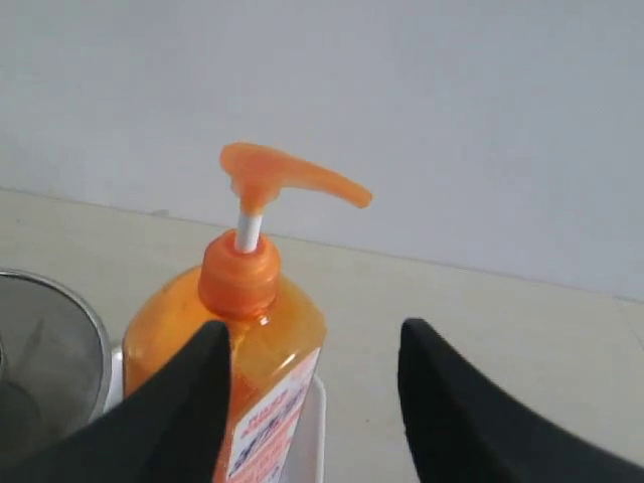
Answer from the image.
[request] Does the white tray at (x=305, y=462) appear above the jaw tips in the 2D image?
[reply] No.
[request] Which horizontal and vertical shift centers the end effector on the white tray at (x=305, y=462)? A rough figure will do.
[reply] 0.01 m left and 0.25 m down in the tool frame.
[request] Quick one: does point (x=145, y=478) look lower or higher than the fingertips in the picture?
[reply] Point (x=145, y=478) is lower in the picture.
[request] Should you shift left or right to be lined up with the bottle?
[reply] I'm going with left.
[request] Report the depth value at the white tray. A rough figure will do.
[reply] Around 0.40 m.
